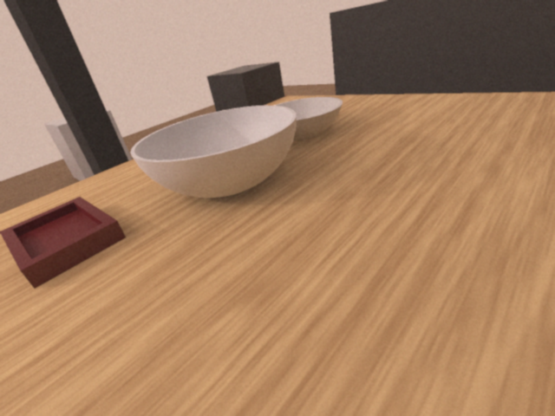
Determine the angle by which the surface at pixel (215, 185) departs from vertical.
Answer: Approximately 35 deg.
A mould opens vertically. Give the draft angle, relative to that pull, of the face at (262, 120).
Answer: Approximately 20 deg.
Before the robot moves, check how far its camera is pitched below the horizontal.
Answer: Approximately 30 deg.
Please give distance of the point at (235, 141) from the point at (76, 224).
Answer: Approximately 16.8 centimetres.
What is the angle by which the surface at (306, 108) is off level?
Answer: Approximately 57 deg.
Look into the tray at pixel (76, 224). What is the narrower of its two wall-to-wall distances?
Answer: Approximately 4.7 centimetres.
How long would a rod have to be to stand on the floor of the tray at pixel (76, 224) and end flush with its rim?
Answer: Approximately 0.8 centimetres.
